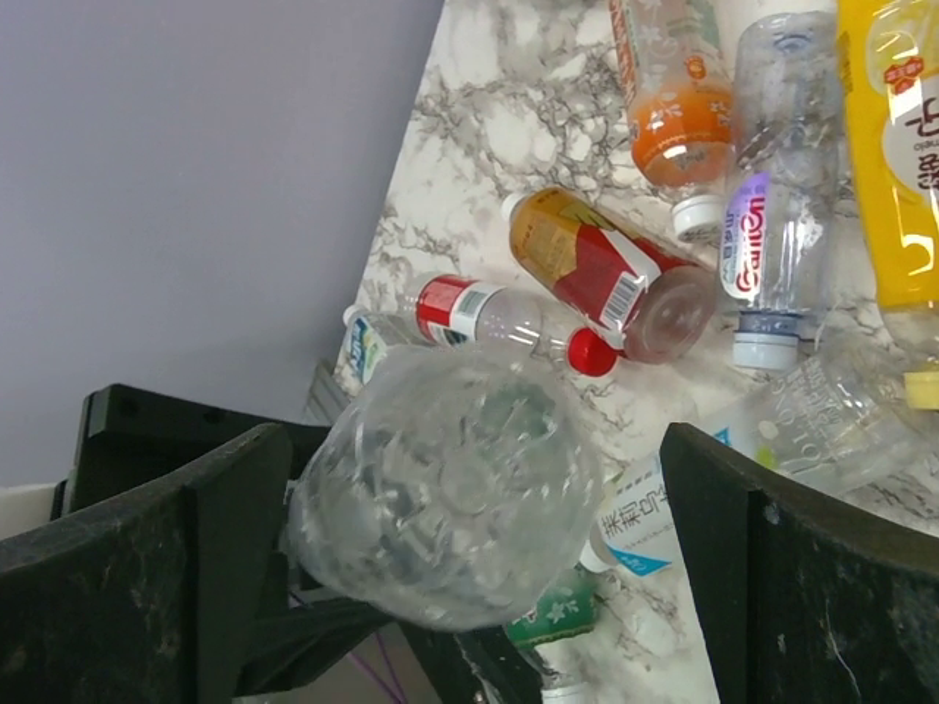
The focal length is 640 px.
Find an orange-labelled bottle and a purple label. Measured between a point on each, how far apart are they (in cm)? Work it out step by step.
Orange-labelled bottle: at (675, 81), depth ≈ 35.8 cm
Purple label: at (744, 231), depth ≈ 32.0 cm
Difference in the image plane ≈ 9.5 cm
Depth difference = 35.8 - 32.0 = 3.8 cm
Total distance = sqrt(difference in the image plane^2 + depth difference^2) = sqrt(9.5^2 + 3.8^2) = 10.2 cm
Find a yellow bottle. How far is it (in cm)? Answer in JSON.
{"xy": [925, 50], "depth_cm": 25.4}
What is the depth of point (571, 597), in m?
0.42
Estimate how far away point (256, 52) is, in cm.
64.5
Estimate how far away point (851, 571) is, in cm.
7.0
